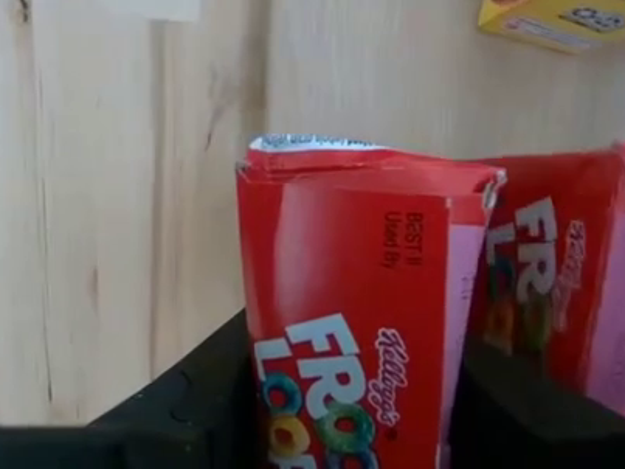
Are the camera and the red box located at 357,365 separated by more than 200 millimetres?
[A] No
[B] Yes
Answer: A
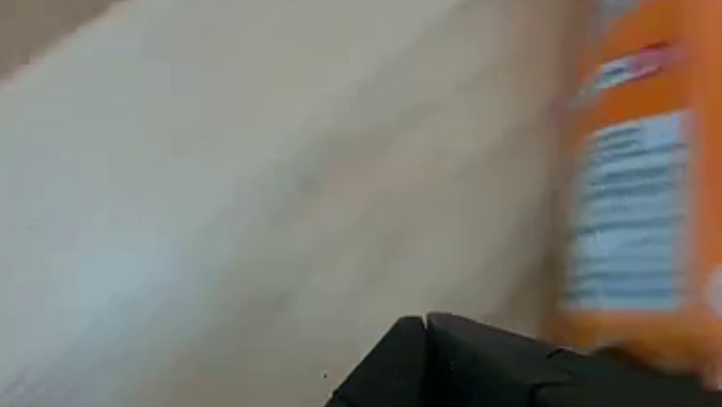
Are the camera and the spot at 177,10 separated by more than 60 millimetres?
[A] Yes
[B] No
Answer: A
